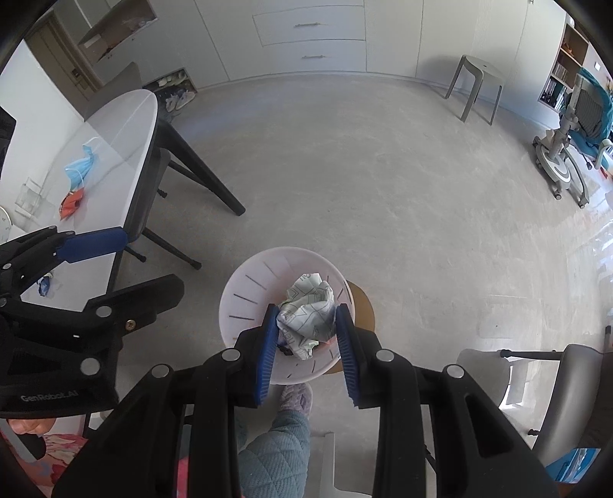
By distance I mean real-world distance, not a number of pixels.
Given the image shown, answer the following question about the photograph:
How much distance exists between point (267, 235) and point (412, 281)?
654 millimetres

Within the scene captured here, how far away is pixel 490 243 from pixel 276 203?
3.489 feet

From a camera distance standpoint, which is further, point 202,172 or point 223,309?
point 202,172

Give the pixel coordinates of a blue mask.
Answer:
(82,163)

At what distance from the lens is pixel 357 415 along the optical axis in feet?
2.421

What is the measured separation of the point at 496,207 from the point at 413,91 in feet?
3.444

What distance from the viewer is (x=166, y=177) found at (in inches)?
52.85

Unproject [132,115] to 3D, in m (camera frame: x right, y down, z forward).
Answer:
(-0.426, -0.337, 0.389)

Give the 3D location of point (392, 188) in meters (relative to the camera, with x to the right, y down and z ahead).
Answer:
(0.413, -0.307, 1.052)

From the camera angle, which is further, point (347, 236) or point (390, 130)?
point (390, 130)

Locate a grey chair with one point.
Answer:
[566, 390]

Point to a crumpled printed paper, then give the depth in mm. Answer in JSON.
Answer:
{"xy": [302, 306], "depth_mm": 110}

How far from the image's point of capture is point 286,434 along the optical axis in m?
0.440

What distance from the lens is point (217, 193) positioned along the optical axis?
0.908 m

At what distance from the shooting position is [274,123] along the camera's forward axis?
1.345m

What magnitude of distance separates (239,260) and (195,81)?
190.1cm

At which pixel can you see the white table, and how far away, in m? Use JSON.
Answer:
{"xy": [127, 126], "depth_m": 0.369}

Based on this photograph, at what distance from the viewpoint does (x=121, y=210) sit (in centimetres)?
26.2

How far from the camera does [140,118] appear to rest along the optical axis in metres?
0.365

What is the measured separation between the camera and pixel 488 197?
0.959 metres

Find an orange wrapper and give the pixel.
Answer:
[71, 201]
